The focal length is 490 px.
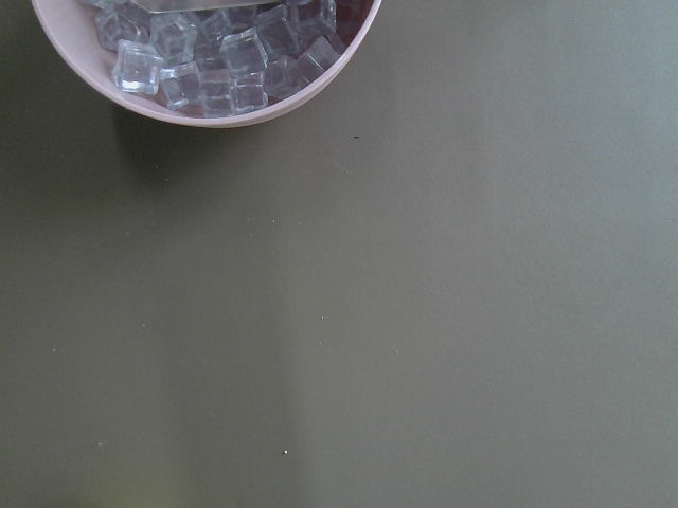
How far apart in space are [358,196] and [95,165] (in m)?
0.192

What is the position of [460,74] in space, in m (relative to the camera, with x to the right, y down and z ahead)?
(0.085, -0.126, 0.346)

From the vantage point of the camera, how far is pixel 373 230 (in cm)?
35.0

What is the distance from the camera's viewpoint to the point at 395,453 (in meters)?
0.352

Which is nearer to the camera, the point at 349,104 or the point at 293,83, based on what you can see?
the point at 293,83

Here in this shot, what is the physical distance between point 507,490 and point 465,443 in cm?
4.5

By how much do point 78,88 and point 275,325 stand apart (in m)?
0.225

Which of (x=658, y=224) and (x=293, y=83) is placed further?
(x=658, y=224)

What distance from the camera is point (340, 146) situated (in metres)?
0.350

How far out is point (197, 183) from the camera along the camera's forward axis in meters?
0.354

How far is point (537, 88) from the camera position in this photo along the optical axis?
0.345 metres

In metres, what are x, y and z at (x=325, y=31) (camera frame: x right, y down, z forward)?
(-0.009, -0.130, 0.288)

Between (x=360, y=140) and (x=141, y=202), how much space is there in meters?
0.165

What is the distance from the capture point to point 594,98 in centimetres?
34.3

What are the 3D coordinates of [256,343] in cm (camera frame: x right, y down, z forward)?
(-6.0, 6.6, 35.5)

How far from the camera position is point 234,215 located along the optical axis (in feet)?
1.160

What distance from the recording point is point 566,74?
34.4cm

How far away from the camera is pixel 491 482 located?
1.150 feet

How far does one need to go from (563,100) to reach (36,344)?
41.9cm

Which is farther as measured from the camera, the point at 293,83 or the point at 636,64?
the point at 636,64

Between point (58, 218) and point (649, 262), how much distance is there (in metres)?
0.425
